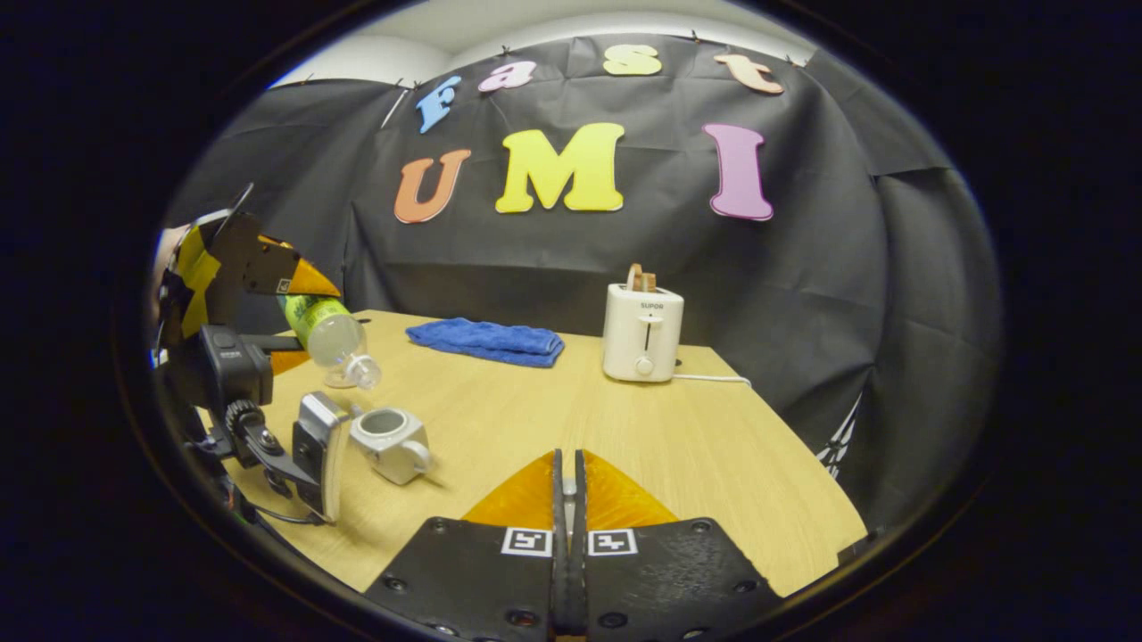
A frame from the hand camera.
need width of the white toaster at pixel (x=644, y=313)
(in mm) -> Best guess: 125 mm.
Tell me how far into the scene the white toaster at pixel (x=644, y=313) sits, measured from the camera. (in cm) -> Roughly 43.3 cm.
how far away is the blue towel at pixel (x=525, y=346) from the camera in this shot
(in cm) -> Roughly 55.0 cm from the viewpoint.
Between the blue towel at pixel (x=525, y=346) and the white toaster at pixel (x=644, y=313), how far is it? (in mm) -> Somewhere around 245 mm.
